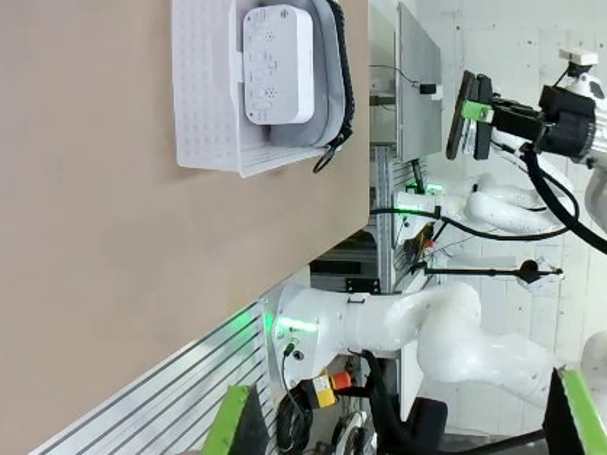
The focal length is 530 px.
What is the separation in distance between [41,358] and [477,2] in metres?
3.43

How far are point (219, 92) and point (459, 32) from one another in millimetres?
3181

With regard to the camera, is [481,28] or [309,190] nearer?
[309,190]

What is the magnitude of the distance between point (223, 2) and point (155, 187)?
176 millimetres

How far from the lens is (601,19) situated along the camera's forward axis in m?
2.76

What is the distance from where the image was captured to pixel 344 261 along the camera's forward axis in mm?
2583

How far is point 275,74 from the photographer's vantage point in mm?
581

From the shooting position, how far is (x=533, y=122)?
0.60m

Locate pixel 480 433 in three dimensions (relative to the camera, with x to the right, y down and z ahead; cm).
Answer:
(136.1, 163.7, 375.3)

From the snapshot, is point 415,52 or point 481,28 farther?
point 481,28

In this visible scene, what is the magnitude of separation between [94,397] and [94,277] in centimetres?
9.7

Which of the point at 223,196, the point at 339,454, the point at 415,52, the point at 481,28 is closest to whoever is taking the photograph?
the point at 223,196

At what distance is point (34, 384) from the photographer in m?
0.33

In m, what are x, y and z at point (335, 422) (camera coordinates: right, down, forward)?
(0.075, 0.503, 1.293)

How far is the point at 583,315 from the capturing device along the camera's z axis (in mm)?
3194

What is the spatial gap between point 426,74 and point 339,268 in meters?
1.02

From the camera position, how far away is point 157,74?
451 mm

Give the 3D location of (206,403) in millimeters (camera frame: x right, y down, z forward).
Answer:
(-160, 280, 803)

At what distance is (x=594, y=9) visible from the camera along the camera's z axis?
2765 mm

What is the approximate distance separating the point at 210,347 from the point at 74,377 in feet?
1.52

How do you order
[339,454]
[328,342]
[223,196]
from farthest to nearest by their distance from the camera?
1. [339,454]
2. [328,342]
3. [223,196]

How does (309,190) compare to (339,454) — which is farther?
(339,454)

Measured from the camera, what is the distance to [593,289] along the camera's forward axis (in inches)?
122.81
